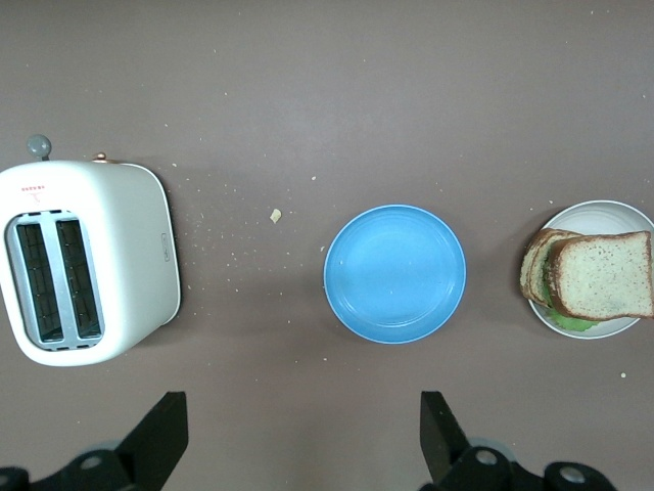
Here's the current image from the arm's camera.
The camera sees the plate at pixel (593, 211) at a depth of 22 in.
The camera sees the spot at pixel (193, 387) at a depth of 24 in.
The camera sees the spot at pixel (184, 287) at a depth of 23 in.
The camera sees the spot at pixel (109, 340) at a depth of 17 in.
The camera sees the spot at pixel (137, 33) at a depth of 21 in.
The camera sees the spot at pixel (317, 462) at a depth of 24 in.
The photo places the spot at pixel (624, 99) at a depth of 21 in.
